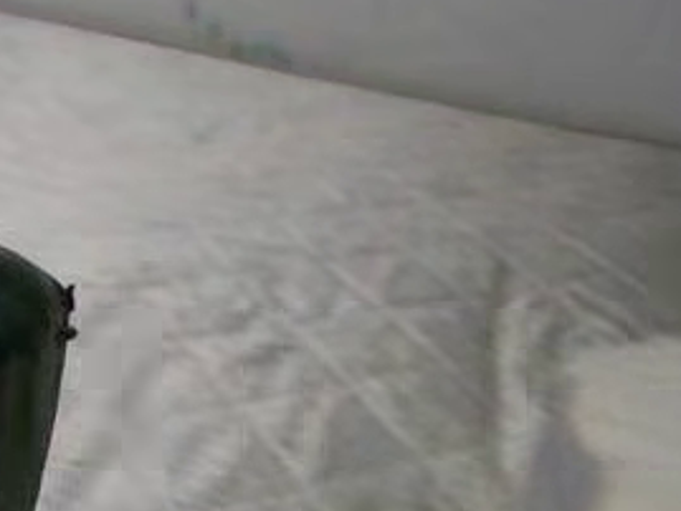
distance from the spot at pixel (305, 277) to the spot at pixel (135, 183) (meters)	0.241
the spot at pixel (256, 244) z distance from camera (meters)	1.005
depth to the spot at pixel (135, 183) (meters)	1.087
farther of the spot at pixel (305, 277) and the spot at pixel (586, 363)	spot at pixel (305, 277)
